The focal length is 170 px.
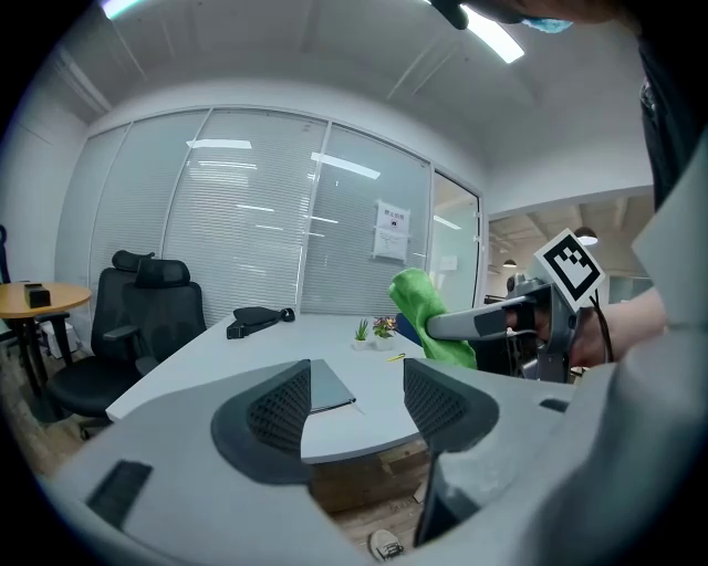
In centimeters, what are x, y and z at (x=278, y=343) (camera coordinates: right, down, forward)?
(-31.7, 26.0, 62.9)

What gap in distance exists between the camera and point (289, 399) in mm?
66

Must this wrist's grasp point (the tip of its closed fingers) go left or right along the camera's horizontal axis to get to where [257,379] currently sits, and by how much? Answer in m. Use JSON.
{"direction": "left", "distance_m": 0.048}

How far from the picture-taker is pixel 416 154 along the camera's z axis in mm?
1348

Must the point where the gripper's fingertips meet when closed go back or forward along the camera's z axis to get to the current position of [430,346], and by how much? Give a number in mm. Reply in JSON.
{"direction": "forward", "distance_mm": 44}

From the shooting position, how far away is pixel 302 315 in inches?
43.89

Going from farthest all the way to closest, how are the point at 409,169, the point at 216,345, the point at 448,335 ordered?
the point at 409,169 > the point at 216,345 > the point at 448,335

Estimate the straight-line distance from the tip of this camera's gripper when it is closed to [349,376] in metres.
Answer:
0.436

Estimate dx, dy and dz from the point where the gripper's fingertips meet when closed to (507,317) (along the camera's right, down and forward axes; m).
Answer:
(0.126, -0.020, 0.006)

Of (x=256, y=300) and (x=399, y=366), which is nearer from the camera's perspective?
(x=399, y=366)

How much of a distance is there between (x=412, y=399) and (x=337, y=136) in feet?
5.478

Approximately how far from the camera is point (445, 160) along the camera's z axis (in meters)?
1.523

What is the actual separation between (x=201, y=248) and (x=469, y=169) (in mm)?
2913

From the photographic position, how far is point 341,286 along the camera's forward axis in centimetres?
124.1

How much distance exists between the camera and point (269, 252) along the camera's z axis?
3.463ft

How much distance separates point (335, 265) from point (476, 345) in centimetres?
112.1

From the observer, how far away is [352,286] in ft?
4.157

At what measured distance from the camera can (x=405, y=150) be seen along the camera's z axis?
132.5cm

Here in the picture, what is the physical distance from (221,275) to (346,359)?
3.297 ft

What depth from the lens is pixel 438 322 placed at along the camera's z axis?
0.506 ft

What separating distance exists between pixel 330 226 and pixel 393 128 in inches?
49.33

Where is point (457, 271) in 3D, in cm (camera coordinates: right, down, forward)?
(117.9, -10.5, 174.8)

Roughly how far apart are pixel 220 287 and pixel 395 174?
5.473 feet

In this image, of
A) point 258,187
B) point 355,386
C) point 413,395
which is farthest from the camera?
point 258,187

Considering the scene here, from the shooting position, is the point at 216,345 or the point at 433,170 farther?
the point at 433,170

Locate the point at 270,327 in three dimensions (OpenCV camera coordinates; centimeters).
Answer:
(-43.7, 24.5, 79.0)

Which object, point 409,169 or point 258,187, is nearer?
point 258,187
